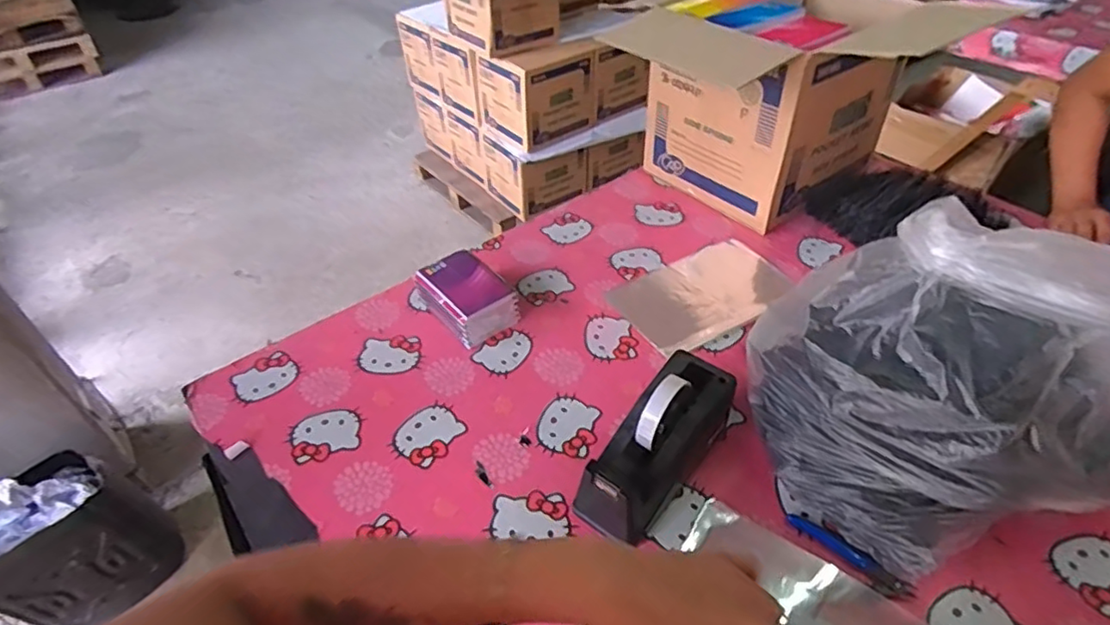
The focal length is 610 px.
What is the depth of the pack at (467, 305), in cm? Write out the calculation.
Endpoints: (436, 261), (503, 330)
Real size ≈ 13.8 cm
Size in the image = sqrt((503 - 436)^2 + (330 - 261)^2) = 96 px
Distance = focal length * real size / size in the image = 610 * 13.8 / 96 = 87.7 cm
